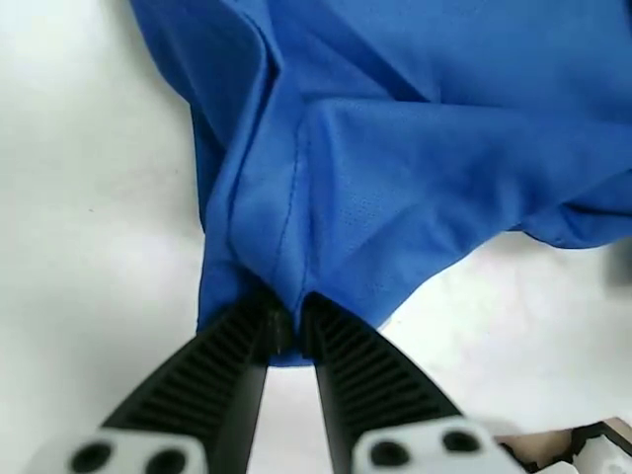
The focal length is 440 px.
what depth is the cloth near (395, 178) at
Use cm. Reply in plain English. The cloth near (395, 178) lies at roughly 16.8 centimetres from the camera.
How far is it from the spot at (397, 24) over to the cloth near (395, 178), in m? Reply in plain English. The distance from the spot at (397, 24) to the cloth near (395, 178) is 0.053 metres.
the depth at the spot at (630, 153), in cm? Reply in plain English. The spot at (630, 153) is at a depth of 17.3 centimetres.
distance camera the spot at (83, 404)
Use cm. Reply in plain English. The spot at (83, 404) lies at roughly 23.4 centimetres from the camera.
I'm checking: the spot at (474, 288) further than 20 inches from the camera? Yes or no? No.
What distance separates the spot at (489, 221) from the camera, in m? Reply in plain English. From where the picture was taken, the spot at (489, 221) is about 0.178 metres away.
